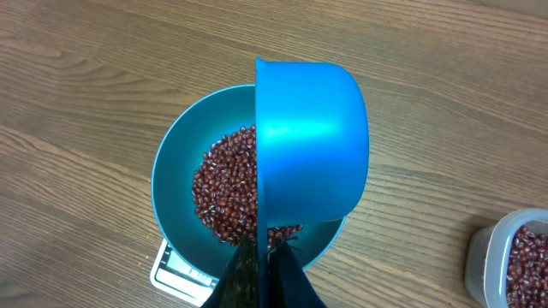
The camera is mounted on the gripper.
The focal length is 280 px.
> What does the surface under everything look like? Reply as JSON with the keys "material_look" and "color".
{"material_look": "wood grain", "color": "brown"}
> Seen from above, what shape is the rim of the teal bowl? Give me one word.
Round
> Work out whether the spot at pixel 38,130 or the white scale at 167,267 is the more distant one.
The spot at pixel 38,130.
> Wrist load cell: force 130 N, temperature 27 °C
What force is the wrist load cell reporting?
130 N
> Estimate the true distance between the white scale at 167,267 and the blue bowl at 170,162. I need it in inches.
About 4.9 in.
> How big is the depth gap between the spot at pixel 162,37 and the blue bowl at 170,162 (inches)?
About 5.2 in.
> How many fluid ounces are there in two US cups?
Two US cups hold 16 US fluid ounces.
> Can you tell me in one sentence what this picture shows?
A bright blue scoop-like object is in front of a teal bowl of dark reddish beans, with another container of beans off to the right.
